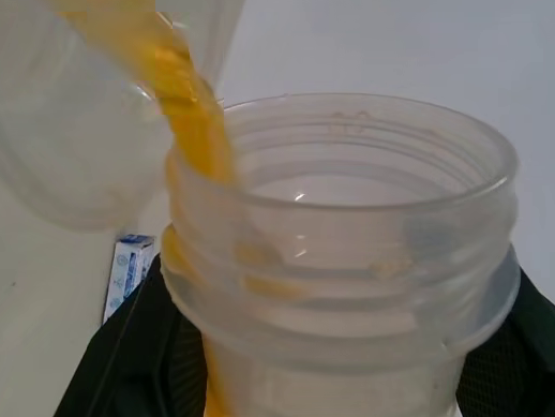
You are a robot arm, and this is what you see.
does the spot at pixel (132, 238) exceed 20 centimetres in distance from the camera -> Yes.
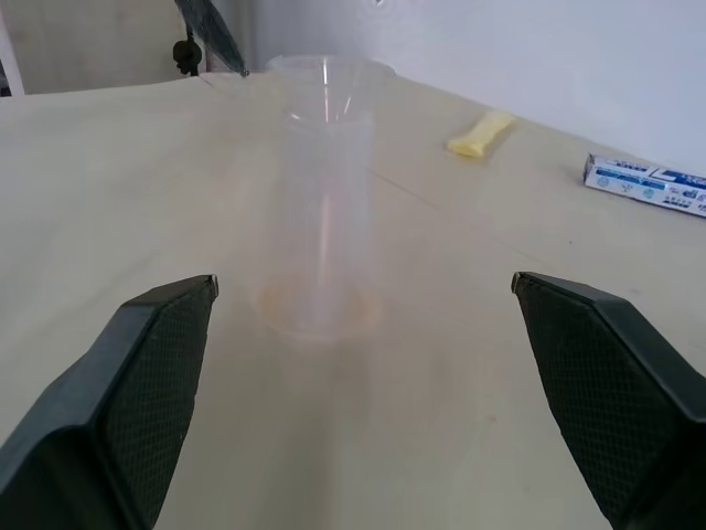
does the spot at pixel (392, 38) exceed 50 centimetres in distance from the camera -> Yes.
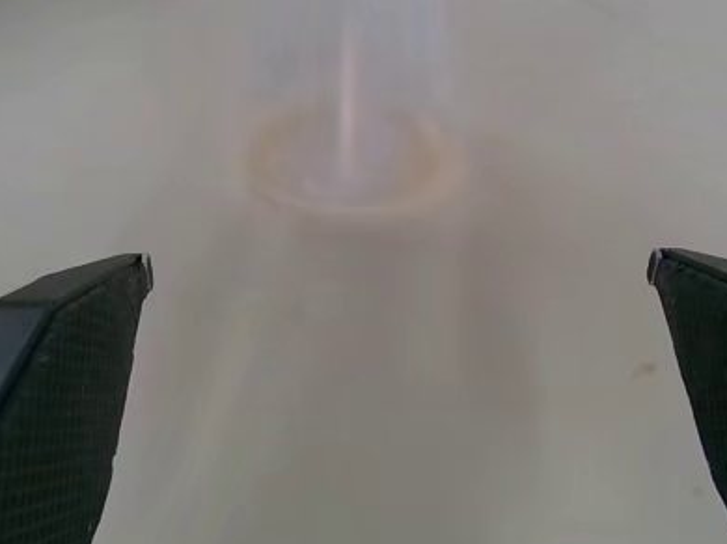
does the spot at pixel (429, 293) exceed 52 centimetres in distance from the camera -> No.
